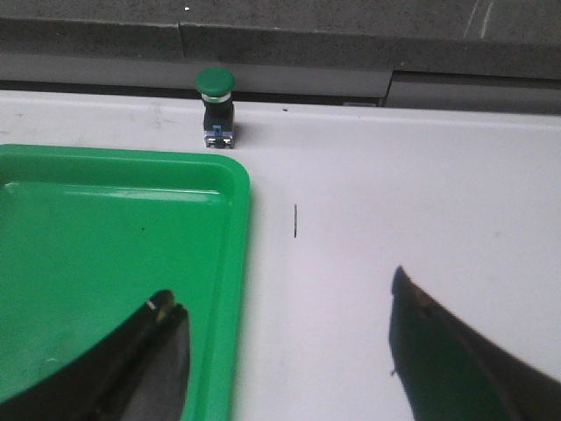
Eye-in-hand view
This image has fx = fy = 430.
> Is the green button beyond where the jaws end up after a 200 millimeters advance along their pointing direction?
yes
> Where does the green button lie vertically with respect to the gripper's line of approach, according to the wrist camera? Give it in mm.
up by 33 millimeters
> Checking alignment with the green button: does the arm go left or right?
left
